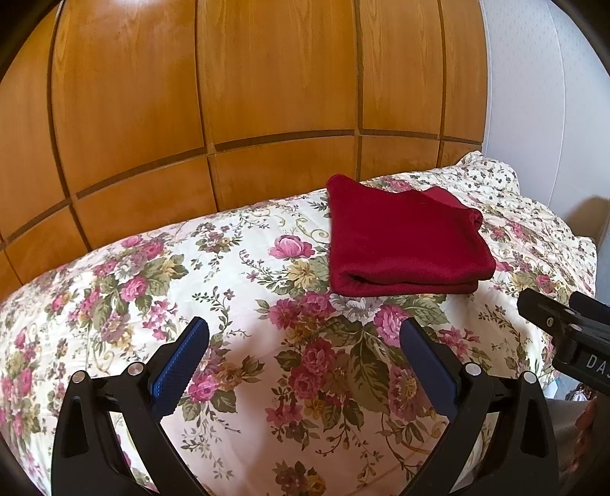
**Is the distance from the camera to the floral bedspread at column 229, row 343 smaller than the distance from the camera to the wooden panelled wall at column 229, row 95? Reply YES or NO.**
YES

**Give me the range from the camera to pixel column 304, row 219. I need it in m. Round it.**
~0.42m

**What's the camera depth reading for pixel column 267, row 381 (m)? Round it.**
~0.19m

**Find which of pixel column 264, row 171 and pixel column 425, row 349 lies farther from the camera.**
pixel column 264, row 171

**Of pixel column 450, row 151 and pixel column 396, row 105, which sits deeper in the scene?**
pixel column 450, row 151

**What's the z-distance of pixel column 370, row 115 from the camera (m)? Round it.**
~0.54m

